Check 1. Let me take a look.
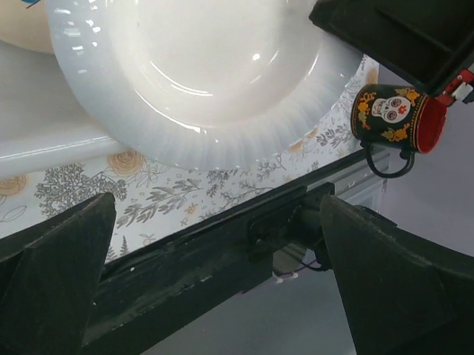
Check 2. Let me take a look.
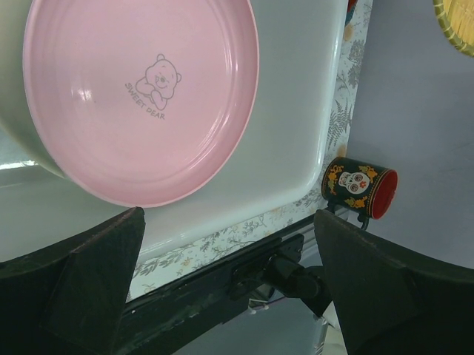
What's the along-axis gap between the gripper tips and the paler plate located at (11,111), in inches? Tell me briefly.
Around 2.5 in to go.
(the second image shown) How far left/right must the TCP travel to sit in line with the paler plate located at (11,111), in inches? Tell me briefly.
About 5.3 in to the left.
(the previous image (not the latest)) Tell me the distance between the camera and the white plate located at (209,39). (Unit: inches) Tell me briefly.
About 8.4 in from the camera.
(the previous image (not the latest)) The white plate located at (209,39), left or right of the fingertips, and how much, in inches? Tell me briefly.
Something like 0.2 in to the left.
